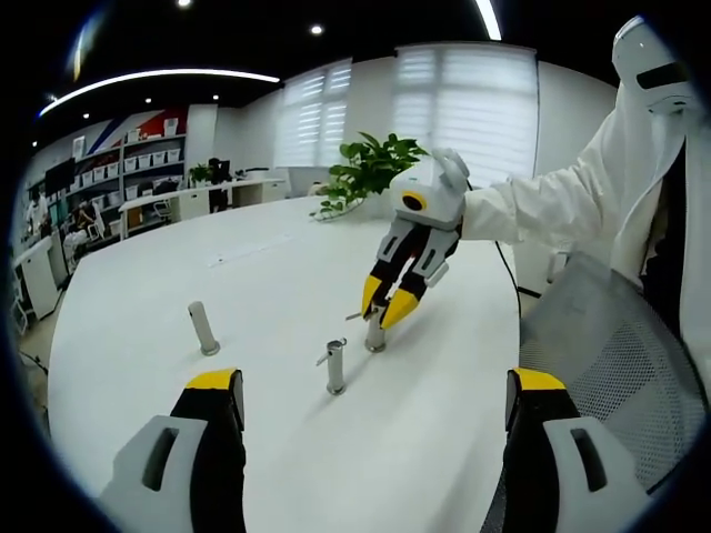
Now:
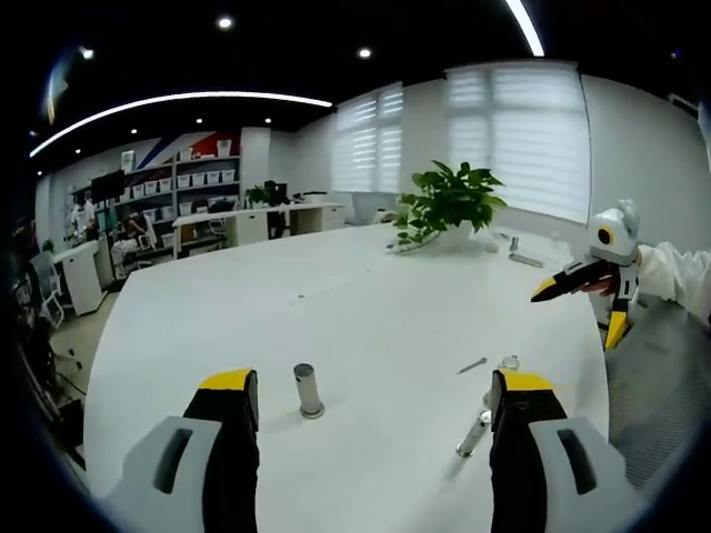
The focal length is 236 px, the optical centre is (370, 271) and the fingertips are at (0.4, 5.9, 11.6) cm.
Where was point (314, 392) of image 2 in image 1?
[208, 328]
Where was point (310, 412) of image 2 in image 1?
[207, 349]
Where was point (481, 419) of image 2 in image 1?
[329, 349]
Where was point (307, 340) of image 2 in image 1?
[218, 297]
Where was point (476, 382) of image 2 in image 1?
[360, 328]
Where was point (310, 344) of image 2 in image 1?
[220, 299]
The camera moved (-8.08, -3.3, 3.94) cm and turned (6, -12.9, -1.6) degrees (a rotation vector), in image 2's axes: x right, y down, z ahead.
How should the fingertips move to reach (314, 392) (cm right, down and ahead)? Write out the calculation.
Match in image 1: (208, 328)
Lens distortion: too large to triangulate
Depth by eye ≈ 20.4 cm
Right of the camera ≈ -5.4 cm
Down from the camera ≈ 11.9 cm
From the fingertips = (right, down, depth) − fingertips = (-5.4, 11.9, 20.4) − (0.4, 5.9, 11.6) = (-5.8, 6.0, 8.8) cm
If I closed now, would that point be between the fingertips? no
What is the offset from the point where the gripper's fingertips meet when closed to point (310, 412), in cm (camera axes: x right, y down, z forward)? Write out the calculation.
Match in image 1: (207, 349)
Lens distortion: too large to triangulate
Depth by eye ≈ 20.7 cm
Right of the camera ≈ -6.2 cm
Down from the camera ≈ 14.7 cm
From the fingertips = (right, down, depth) − fingertips = (-6.2, 14.7, 20.7) − (0.4, 5.9, 11.6) = (-6.6, 8.8, 9.1) cm
If I closed now, would that point be between the fingertips? no
